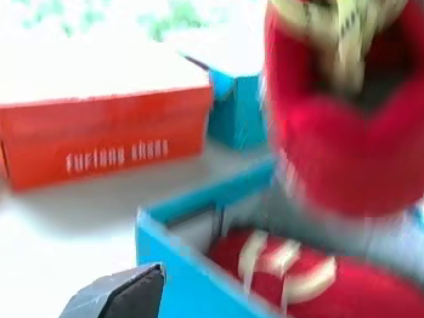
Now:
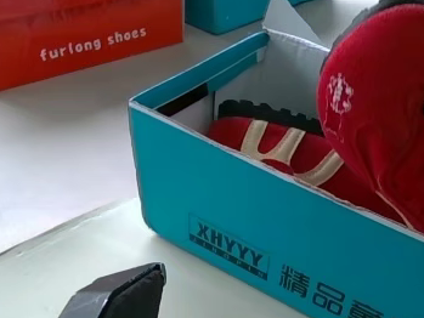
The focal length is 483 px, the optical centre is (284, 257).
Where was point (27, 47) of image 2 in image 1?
[55, 157]
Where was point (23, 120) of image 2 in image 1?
[41, 223]
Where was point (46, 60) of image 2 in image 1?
[71, 167]
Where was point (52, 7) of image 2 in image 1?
[84, 123]
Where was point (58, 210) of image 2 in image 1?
hidden
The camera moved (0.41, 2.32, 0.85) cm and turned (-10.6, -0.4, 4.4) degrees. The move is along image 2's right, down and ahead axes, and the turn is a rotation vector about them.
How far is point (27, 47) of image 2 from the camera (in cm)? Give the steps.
In image 1: (55, 157)
Lens distortion: small
With the camera's turn undone = (55, 157) rotated by (10.6, 0.4, -4.4) degrees = (36, 79)
Disparity in y = 79 − 47 = 32 px
Pixels from centre = 79 − 257 = -178 px
Depth = (focal length × move down − pixels from centre × move ahead) ÷ disparity = (483 × 2.32 − (-178) × 0.85) ÷ 32 = (1120.56 − (-151.3)) ÷ 32 = 1271.86 ÷ 32 = 39.7 cm
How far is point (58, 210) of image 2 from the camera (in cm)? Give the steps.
In image 1: hidden, so can't triangulate
Estimated depth ≈ 31.2 cm
